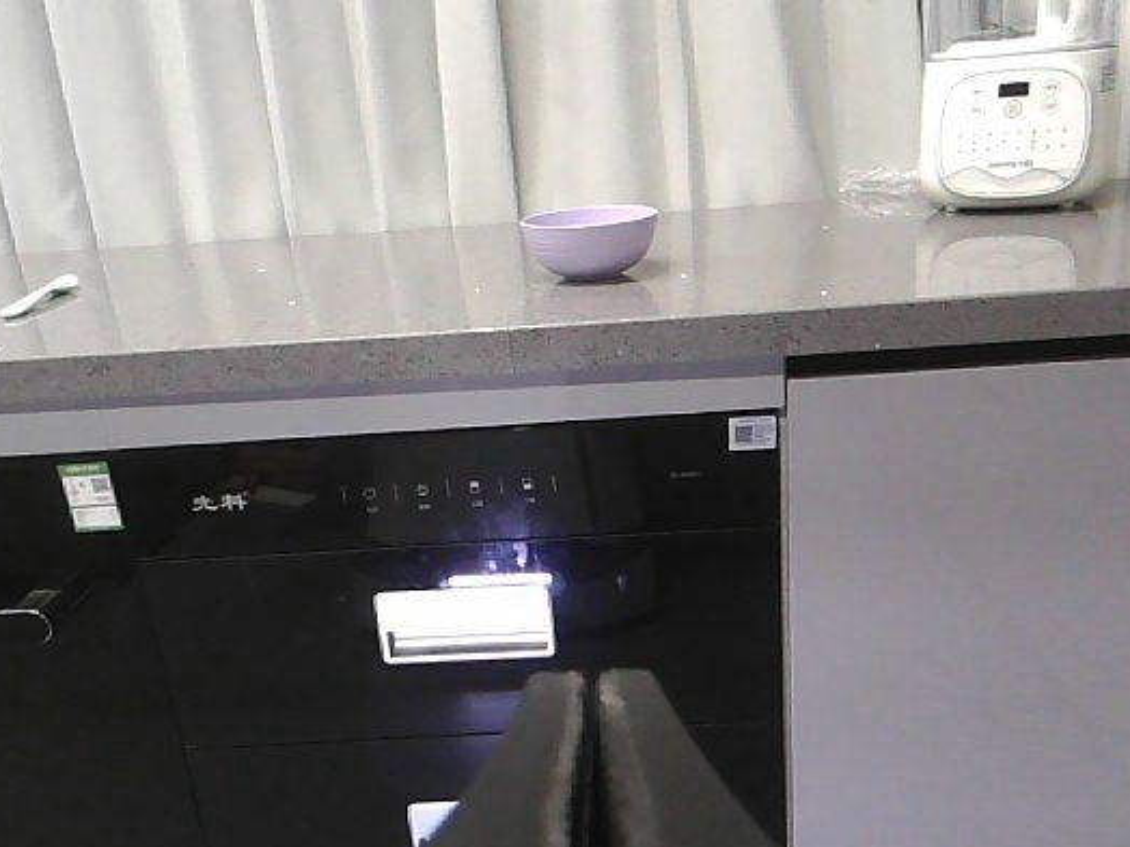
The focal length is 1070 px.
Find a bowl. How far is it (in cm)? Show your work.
Position in the image: (591, 242)
Endpoints: (525, 242), (650, 242)
Apparent span = 650 - 525 = 125 px
True span ≈ 11.7 cm
Depth = focal length · true span / apparent span = 1070 · 11.7 / 125 = 100.2 cm
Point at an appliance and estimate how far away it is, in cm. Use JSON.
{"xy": [1018, 80], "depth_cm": 111.8}
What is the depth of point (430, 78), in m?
1.409
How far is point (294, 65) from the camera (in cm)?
139.9
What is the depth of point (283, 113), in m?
1.415
